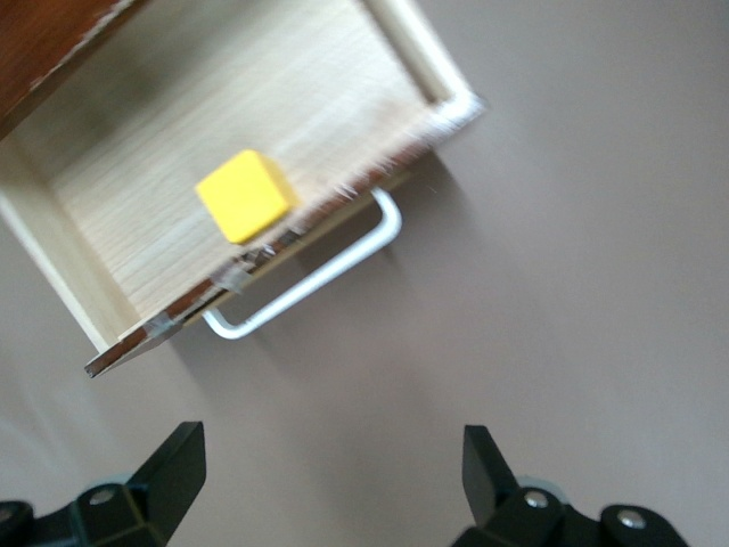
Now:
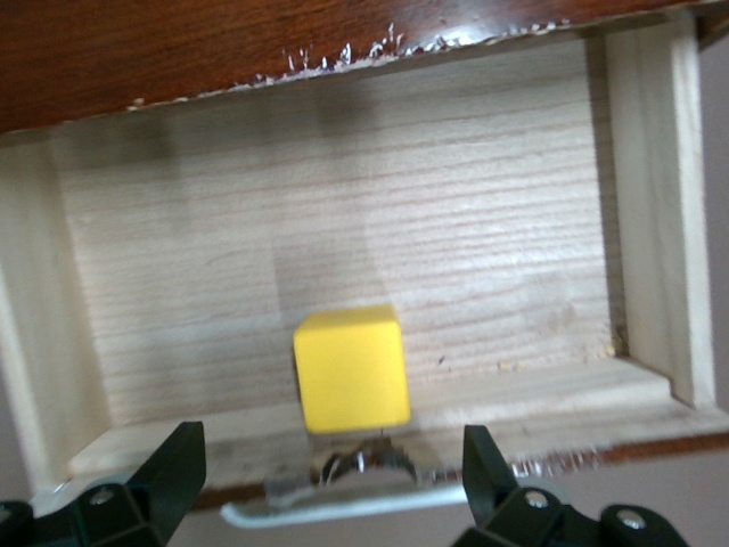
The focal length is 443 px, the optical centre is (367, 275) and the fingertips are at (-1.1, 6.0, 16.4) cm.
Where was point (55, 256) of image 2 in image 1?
[63, 225]
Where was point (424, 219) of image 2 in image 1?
[266, 95]
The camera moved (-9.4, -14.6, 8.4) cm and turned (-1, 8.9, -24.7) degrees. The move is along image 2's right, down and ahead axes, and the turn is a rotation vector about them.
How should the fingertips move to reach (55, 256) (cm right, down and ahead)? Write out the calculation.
In image 1: (63, 225)
Lens distortion: small
Corrected for the turn = (63, 225) rotated by (1, -8.9, 24.7) degrees = (9, 56)
Parallax in y = 56 − 256 = -200 px
Pixels from centre = 56 − 275 = -219 px
Depth = (focal length × move down − pixels from centre × move ahead) / parallax = (443 × (-14.6) − (-219) × 8.4) / (-200) = (-6467.8 − (-1839.6)) / (-200) = -4628.2 / (-200) = 23.1 cm
Right of the camera ≈ -16.5 cm
Down from the camera ≈ -1.0 cm
From the fingertips = (right, down, depth) − fingertips = (-16.5, -1.0, 23.1) − (-1.1, 6.0, 16.4) = (-15.4, -7.0, 6.7) cm
Is that point where the fingertips would close? no
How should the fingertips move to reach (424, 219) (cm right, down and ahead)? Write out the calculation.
In image 1: (266, 95)
Lens distortion: small
Corrected for the turn = (266, 95) rotated by (1, -8.9, 24.7) degrees = (283, 38)
Parallax in y = 38 − 219 = -181 px
Pixels from centre = 38 − 275 = -237 px
Depth = (focal length × move down − pixels from centre × move ahead) / parallax = (443 × (-14.6) − (-237) × 8.4) / (-181) = (-6467.8 − (-1990.8)) / (-181) = -4477 / (-181) = 24.7 cm
Right of the camera = (x − centre x) × depth / focal length = (424 − 367) × 24.7 / 443 = 3.2 cm
Down from the camera = (y − centre y) × depth / focal length = (219 − 275) × 24.7 / 443 = -3.1 cm
From the fingertips = (right, down, depth) − fingertips = (3.2, -3.1, 24.7) − (-1.1, 6.0, 16.4) = (4.3, -9.1, 8.3) cm
Is that point where the fingertips would close? no
